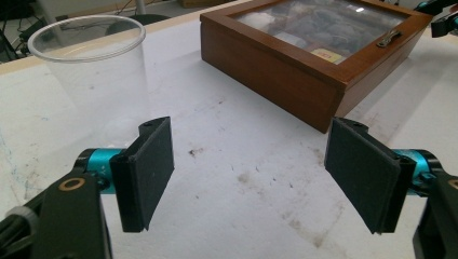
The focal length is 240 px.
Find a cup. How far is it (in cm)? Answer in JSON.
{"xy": [88, 45], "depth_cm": 17.6}
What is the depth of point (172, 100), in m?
0.259
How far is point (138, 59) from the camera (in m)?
0.163
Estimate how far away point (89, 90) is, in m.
0.148
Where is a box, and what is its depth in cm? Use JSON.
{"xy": [302, 49], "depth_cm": 24.8}
